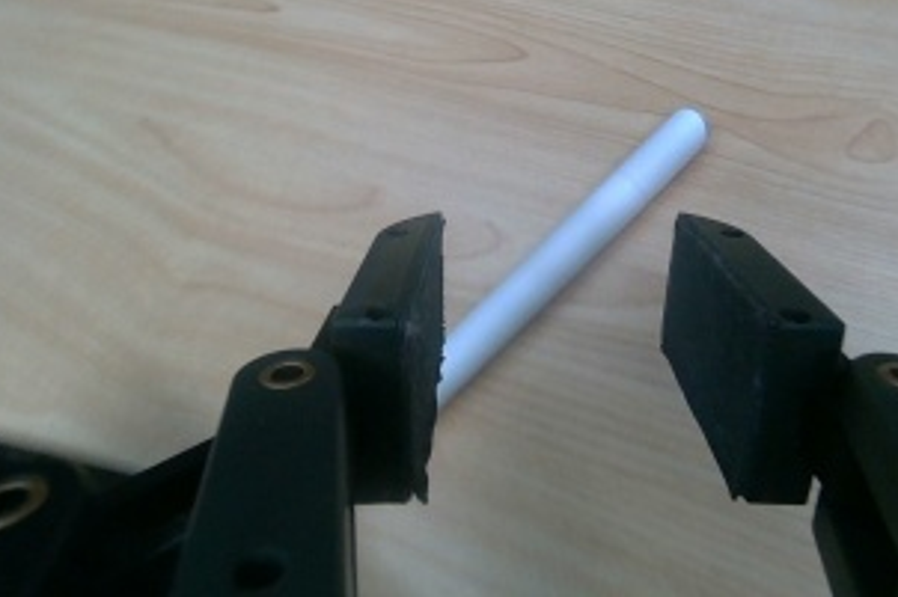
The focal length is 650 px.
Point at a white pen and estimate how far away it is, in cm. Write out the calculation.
Pixel: (575, 242)
Endpoints: (546, 238), (580, 272)
Size in pixels = √((580 − 546)² + (272 − 238)²) = 48 px
Real size ≈ 1.3 cm
Depth = focal length × real size ÷ size in pixels = 650 × 1.3 ÷ 48 = 17.6 cm
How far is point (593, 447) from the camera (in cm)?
15.8
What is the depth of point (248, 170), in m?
0.210
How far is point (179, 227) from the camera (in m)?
0.206
